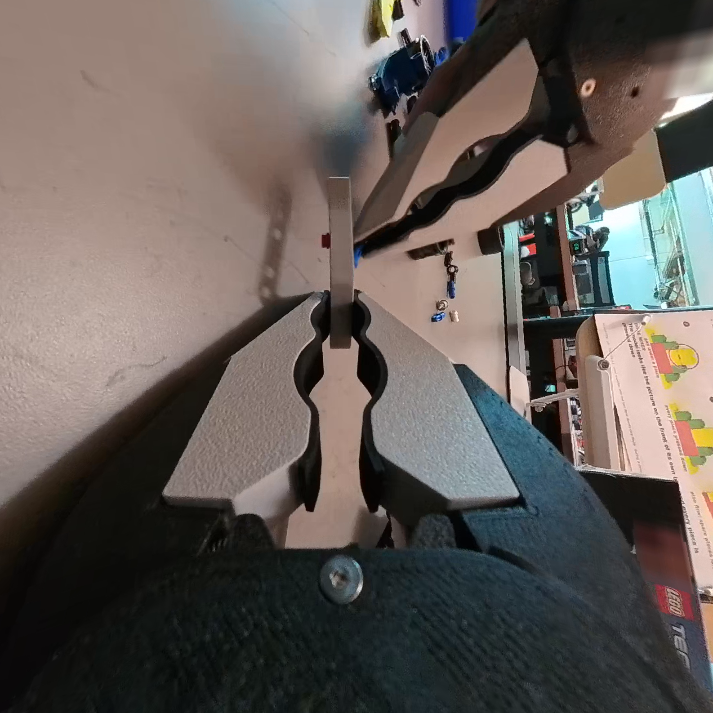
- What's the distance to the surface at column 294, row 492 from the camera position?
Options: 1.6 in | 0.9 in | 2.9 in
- 2.9 in
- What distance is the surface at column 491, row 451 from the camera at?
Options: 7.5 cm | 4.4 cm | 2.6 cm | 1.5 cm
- 7.5 cm
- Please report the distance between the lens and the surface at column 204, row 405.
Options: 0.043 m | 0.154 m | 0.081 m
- 0.081 m
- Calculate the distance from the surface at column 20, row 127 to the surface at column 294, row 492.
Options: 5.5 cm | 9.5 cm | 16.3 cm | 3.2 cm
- 9.5 cm
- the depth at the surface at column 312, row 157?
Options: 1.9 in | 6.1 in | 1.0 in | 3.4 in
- 6.1 in
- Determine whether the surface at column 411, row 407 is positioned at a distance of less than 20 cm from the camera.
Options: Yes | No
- Yes
